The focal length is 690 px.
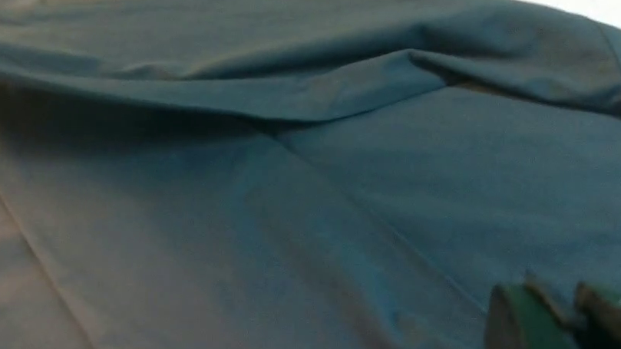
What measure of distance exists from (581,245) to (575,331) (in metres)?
0.34

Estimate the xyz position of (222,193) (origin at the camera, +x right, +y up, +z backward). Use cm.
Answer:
(-5.7, -1.2, -45.1)

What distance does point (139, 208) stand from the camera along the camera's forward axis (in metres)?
0.45

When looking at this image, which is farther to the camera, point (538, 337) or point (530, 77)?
point (530, 77)

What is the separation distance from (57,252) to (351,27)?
263 mm

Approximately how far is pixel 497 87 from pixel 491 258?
141 millimetres

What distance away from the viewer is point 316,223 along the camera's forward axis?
436mm

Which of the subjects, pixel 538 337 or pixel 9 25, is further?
pixel 9 25

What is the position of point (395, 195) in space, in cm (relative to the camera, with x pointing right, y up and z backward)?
(5.5, -1.4, -44.9)

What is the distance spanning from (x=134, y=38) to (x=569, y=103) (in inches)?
12.79

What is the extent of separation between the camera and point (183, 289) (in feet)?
1.35

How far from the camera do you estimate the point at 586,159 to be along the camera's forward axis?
46.0 centimetres

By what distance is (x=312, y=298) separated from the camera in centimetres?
40.9

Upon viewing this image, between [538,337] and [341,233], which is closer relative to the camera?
[538,337]

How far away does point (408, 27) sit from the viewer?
0.52 metres

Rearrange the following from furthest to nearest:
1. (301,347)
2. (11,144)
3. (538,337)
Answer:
(11,144), (301,347), (538,337)

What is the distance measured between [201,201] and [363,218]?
0.10 metres

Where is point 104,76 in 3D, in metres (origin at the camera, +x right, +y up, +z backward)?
(-0.149, 0.071, -0.501)

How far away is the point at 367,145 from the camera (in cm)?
47.2

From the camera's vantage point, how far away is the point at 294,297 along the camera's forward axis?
40.9 centimetres

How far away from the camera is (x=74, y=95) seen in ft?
1.59

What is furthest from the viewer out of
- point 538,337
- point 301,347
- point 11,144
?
point 11,144

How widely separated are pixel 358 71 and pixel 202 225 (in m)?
0.17
